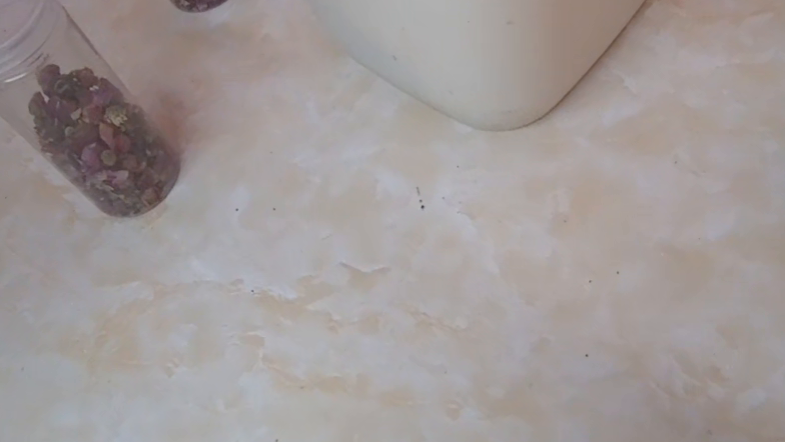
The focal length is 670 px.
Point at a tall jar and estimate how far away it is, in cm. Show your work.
Pixel: (9, 38)
Endpoints: (16, 128), (103, 59)
Size in pixels = sqrt((103 - 16)^2 + (128 - 59)^2) = 111 px
Real size ≈ 5.2 cm
Depth = focal length * real size / size in pixels = 670 * 5.2 / 111 = 31.4 cm
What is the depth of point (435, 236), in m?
0.354
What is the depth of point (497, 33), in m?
0.306
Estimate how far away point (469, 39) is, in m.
0.311
